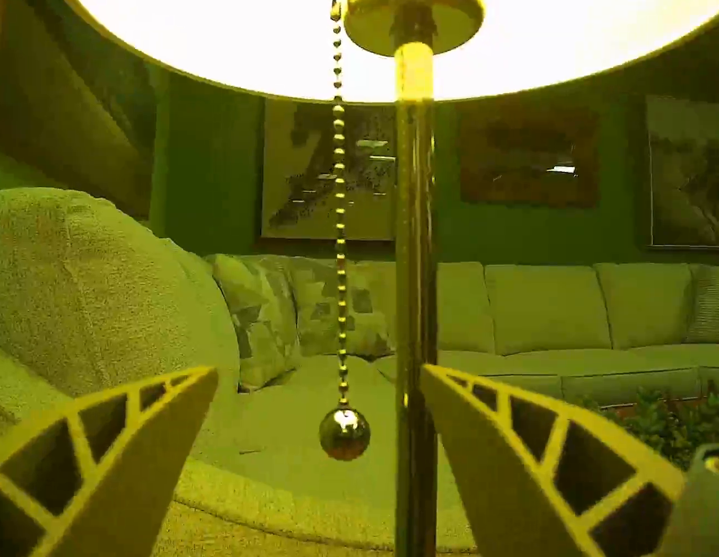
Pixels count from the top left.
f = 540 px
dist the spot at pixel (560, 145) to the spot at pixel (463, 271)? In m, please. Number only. 1.10
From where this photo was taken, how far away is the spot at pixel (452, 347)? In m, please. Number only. 2.61
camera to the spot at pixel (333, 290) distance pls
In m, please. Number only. 2.31
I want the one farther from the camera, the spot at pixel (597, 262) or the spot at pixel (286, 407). spot at pixel (597, 262)
